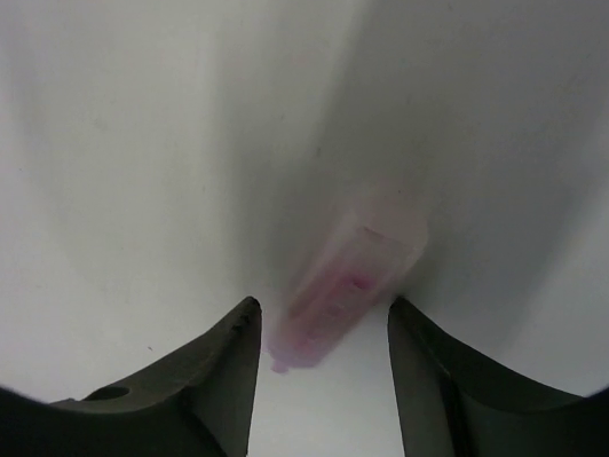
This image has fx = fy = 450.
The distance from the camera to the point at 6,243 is 17.7 cm.
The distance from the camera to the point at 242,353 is 11.2 cm.
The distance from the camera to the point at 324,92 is 9.7 cm.
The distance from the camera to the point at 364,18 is 8.4 cm.
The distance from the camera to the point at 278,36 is 9.1 cm.
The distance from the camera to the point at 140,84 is 10.8 cm.
